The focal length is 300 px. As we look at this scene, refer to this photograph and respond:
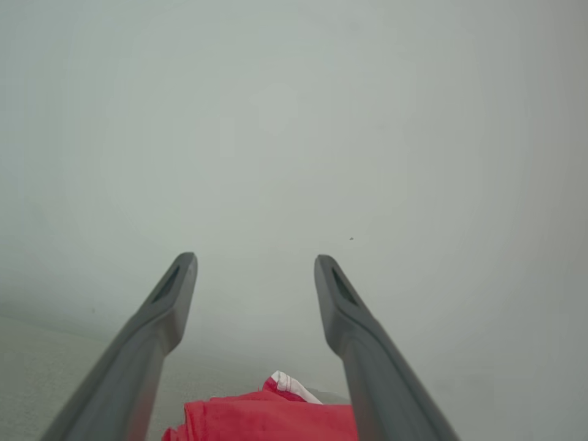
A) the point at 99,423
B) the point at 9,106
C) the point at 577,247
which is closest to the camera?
the point at 99,423

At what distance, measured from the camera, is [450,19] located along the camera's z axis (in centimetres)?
44.7

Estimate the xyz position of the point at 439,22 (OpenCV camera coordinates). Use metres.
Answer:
(0.206, -0.282, 0.446)

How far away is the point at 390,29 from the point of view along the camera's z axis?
443 millimetres

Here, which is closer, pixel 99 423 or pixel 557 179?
pixel 99 423

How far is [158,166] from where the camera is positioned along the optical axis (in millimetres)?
479

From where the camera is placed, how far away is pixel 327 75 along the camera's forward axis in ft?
1.503

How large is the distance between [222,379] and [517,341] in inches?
24.14

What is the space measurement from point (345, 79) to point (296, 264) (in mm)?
321

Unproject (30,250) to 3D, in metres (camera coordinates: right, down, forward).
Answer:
(-0.483, 0.055, 0.498)

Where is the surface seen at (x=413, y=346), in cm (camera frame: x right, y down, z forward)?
(24.5, 26.2, 65.4)

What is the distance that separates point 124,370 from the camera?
59mm

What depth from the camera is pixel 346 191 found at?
0.533 metres

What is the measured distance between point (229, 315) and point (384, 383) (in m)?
0.567

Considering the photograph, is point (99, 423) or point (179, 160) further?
point (179, 160)

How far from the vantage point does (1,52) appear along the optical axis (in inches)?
15.52

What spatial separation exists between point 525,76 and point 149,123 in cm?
58.3

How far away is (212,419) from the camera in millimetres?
299

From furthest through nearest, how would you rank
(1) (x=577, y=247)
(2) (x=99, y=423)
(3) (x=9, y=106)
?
(1) (x=577, y=247)
(3) (x=9, y=106)
(2) (x=99, y=423)

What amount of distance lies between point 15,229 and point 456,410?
0.976 metres

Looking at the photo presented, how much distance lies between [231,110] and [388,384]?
0.464 metres

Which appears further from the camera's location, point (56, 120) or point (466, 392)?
point (466, 392)

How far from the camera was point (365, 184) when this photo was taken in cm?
53.2
